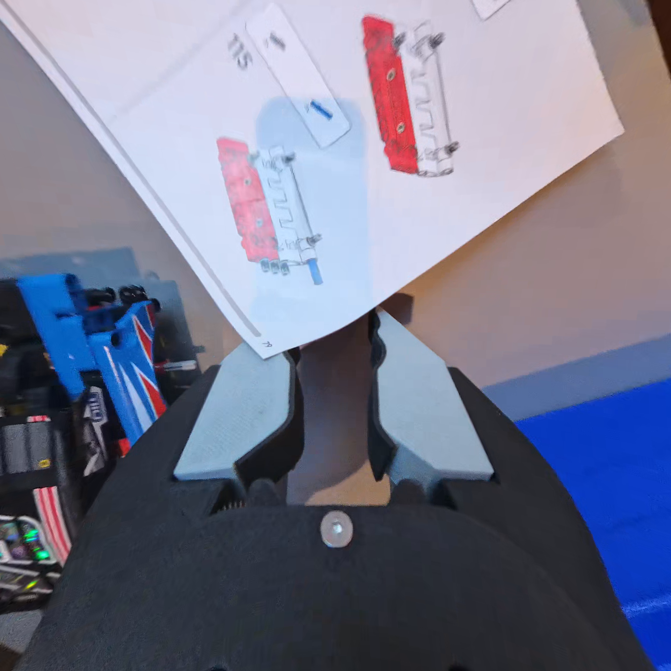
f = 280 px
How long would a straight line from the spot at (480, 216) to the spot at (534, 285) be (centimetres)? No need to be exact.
5 cm
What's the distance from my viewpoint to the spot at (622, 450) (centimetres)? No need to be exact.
14 cm
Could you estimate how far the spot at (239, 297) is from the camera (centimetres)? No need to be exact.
14 cm
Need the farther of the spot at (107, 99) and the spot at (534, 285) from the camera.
The spot at (534, 285)
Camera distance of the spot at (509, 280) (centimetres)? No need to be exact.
16 cm
